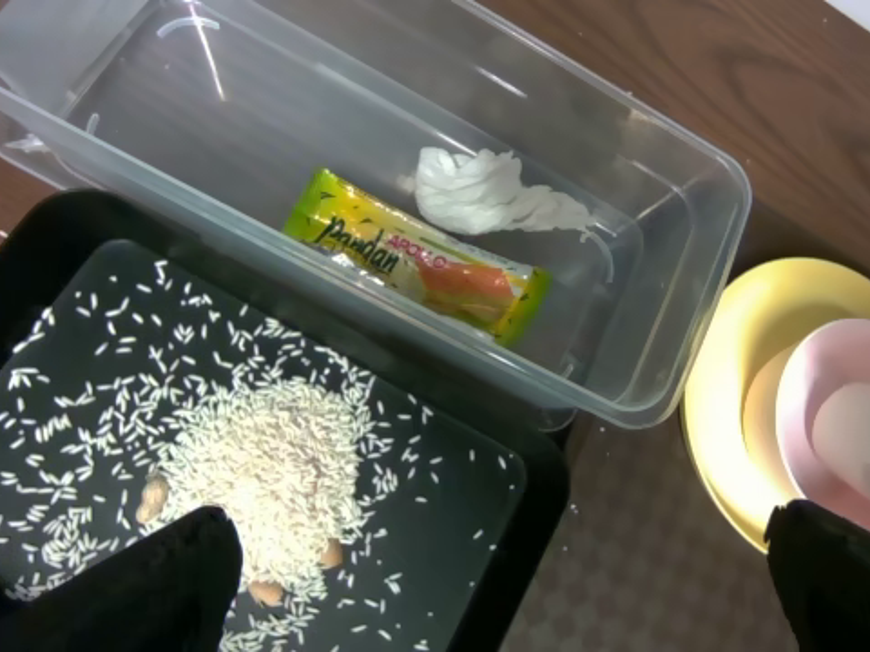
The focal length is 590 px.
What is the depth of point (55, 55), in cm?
27.8
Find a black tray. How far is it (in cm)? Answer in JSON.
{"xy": [37, 303], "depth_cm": 27.4}
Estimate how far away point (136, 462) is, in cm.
27.3
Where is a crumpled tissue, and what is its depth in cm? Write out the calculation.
Position in the image: (481, 189)
Opposite edges: (413, 189), (569, 196)
Size in pixels = √((569 - 413)² + (196 - 189)²) = 156 px
Real size ≈ 8.5 cm
Distance = focal length · real size / size in pixels = 590 · 8.5 / 156 = 32.1 cm
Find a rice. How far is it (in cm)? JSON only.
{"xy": [269, 471], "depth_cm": 28.5}
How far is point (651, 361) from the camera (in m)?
0.25
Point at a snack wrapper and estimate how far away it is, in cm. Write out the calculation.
Position in the image: (419, 258)
Opposite edges: (299, 200), (532, 313)
Size in pixels = √((532 - 299)² + (313 - 200)²) = 259 px
Real size ≈ 13.3 cm
Distance = focal length · real size / size in pixels = 590 · 13.3 / 259 = 30.3 cm
